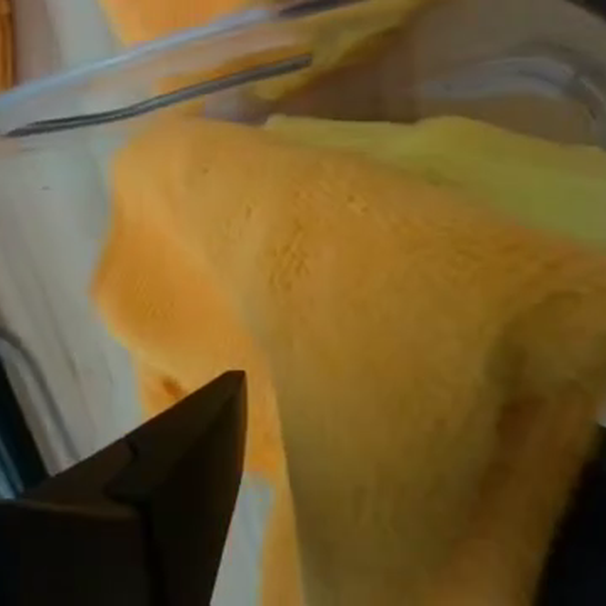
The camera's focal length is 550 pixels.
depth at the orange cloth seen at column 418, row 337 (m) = 0.080
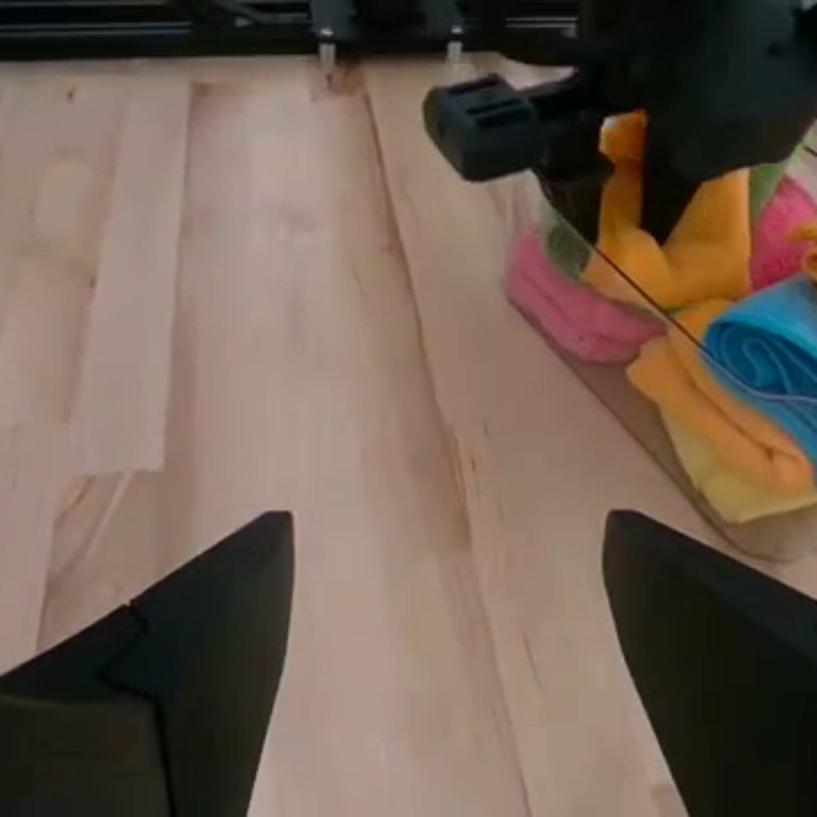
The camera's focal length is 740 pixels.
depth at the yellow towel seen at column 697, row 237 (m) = 0.324
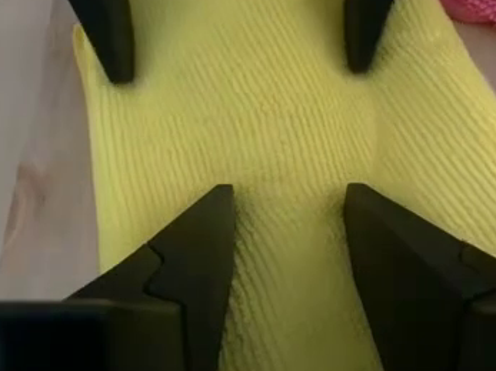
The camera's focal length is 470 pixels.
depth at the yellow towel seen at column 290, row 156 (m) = 0.113
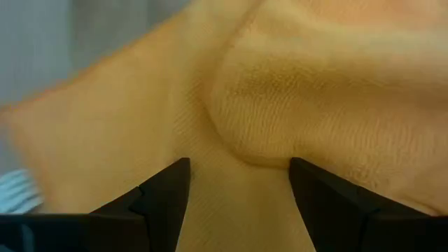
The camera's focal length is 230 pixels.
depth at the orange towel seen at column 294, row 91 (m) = 0.105
